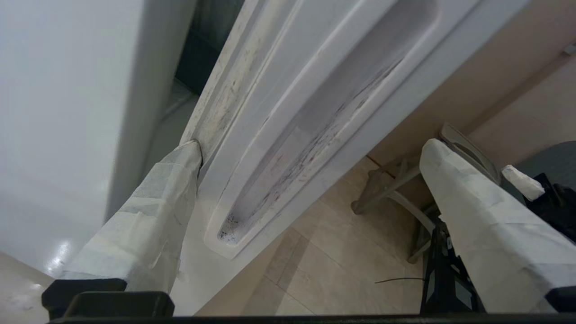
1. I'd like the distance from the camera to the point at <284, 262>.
132.2 cm
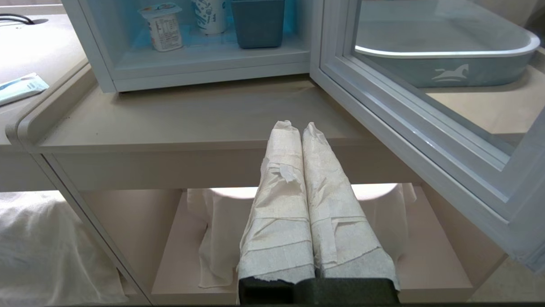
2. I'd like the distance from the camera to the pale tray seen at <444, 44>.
62.1 cm
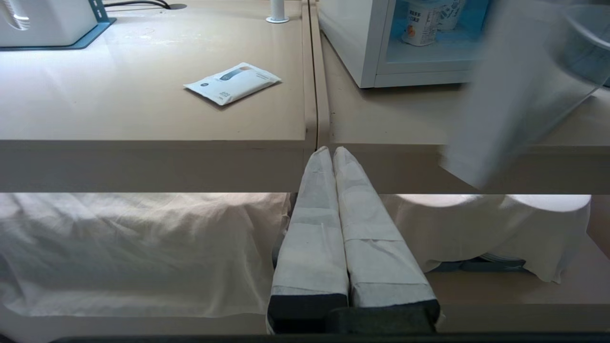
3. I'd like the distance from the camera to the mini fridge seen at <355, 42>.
46.9 cm
